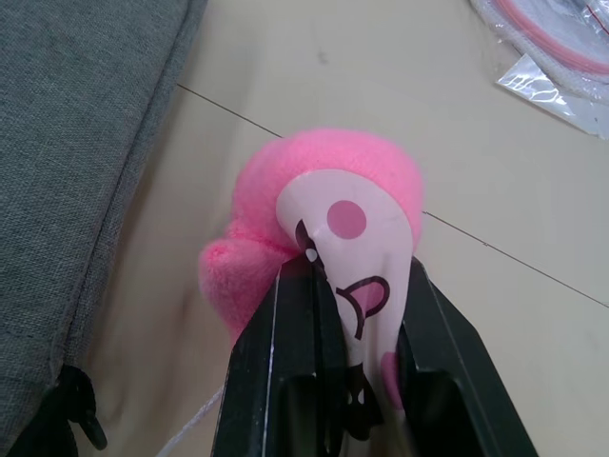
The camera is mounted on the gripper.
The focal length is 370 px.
How far away from the viewer does the surface at <395, 417> sit in mm? No need to be exact.
About 60 millimetres.
Find the distance between the surface at <81, 355> and the camera. Give it in mm. No need to be exact.
98 millimetres or so.
Estimate depth: the surface at <453, 335>. Give it in mm. No need to be exact.
Looks like 61 millimetres.
Tell me the distance between the camera and the surface at <501, 256>. Give it in mm. No need to be exact.
Roughly 221 millimetres from the viewpoint.
What's the z-distance of the surface at <249, 246> from the camera in mm? No need to be exact.
Close to 98 millimetres.
Report the depth value at the surface at <27, 257>. Give it in mm. No need to be exact.
Maybe 91 millimetres.
